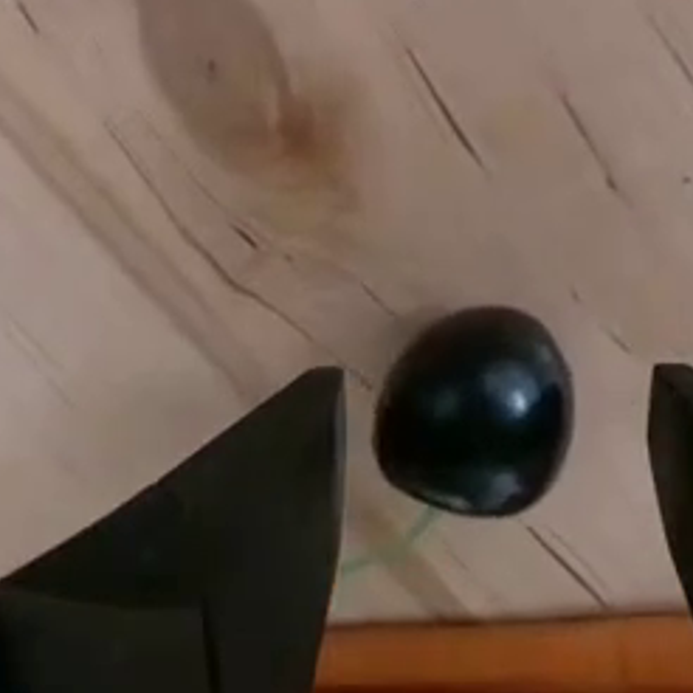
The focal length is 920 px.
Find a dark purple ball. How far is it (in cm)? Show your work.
Position in the image: (474, 415)
Opposite edges: (473, 308), (473, 516)
Apparent size = 516 - 308 = 208 px
True size ≈ 2.6 cm
Depth = focal length * true size / apparent size = 920 * 2.6 / 208 = 11.5 cm
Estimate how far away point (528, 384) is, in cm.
11.2
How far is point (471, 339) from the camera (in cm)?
11.3
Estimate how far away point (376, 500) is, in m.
0.133
